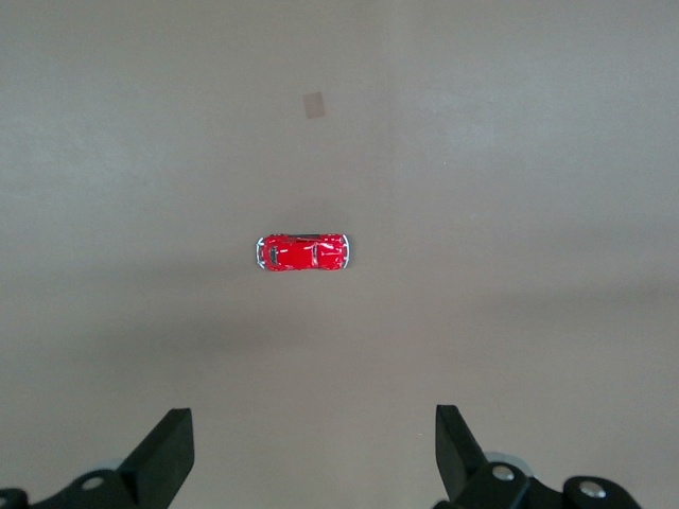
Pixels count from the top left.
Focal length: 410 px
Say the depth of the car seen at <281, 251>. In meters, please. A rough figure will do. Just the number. 0.51
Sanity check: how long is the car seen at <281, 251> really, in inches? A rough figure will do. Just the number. 5
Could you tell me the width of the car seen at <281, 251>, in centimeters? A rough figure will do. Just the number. 4
